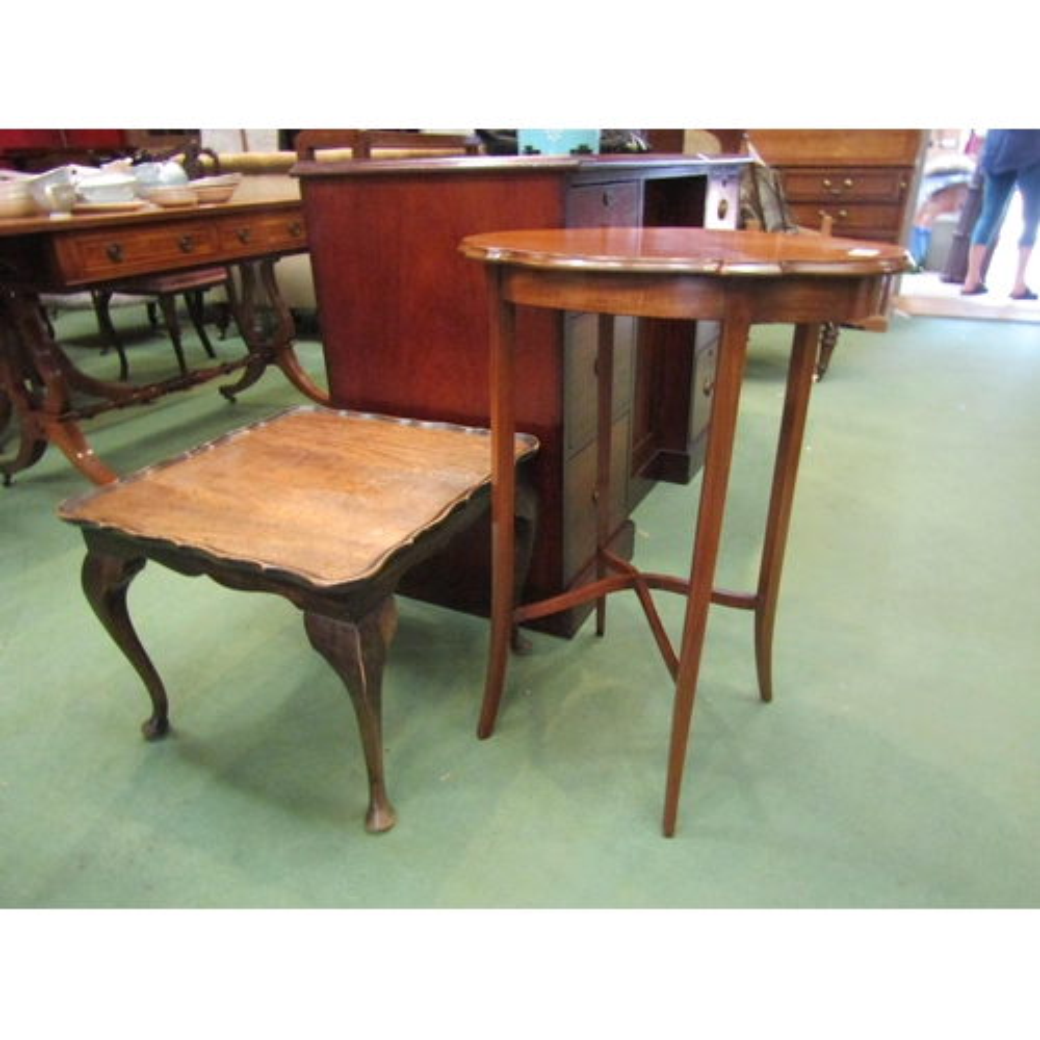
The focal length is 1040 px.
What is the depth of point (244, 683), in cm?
177.9
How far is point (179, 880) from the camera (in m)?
1.39
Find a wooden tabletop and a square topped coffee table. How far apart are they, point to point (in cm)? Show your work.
Wooden tabletop: at (687, 252), depth ≈ 123.6 cm
Square topped coffee table: at (296, 535), depth ≈ 136.4 cm
Offset in the image plane ≈ 59.8 cm
Depth offset = 136.4 - 123.6 = 12.8 cm
Total distance = sqrt(offset in the image plane^2 + depth offset^2) = sqrt(59.8^2 + 12.8^2) = 61.2 cm
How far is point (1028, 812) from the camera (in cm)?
147.8
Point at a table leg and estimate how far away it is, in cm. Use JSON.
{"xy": [706, 539], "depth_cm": 131.0}
